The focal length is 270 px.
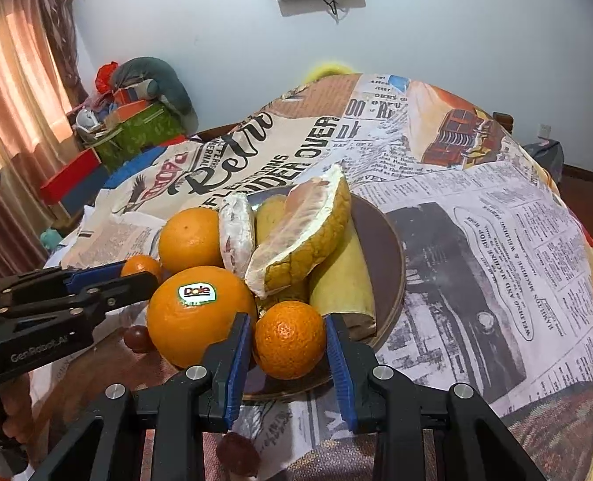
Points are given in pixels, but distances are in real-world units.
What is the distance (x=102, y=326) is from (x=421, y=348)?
0.809 feet

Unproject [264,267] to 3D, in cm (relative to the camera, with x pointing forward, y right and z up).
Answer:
(13.5, -1.6, -1.4)

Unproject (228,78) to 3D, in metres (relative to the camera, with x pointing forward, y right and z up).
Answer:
(1.329, -0.376, 0.938)

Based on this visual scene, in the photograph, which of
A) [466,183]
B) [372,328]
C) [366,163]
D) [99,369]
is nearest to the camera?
[372,328]

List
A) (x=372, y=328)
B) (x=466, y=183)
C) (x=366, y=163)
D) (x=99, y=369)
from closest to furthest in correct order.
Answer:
(x=372, y=328)
(x=99, y=369)
(x=466, y=183)
(x=366, y=163)

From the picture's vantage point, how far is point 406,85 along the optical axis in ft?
1.589

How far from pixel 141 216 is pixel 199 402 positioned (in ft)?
0.979

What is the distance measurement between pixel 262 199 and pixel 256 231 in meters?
0.078

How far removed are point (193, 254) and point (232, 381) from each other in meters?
0.129

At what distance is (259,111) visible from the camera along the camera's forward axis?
0.598 m

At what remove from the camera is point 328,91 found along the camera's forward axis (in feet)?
1.650

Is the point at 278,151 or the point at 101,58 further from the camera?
the point at 101,58

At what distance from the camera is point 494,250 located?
0.577ft

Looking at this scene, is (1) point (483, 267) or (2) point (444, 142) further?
(2) point (444, 142)

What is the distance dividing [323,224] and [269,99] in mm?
1485

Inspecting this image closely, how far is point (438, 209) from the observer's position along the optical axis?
0.710ft

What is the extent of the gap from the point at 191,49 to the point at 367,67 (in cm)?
99.0

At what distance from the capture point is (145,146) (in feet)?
3.460

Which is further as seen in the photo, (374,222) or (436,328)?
(374,222)

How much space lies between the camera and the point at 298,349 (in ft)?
0.345

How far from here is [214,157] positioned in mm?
437

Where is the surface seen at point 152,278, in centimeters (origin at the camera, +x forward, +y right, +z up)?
(16.1, -9.5, -2.4)

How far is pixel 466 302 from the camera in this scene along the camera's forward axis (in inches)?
5.95
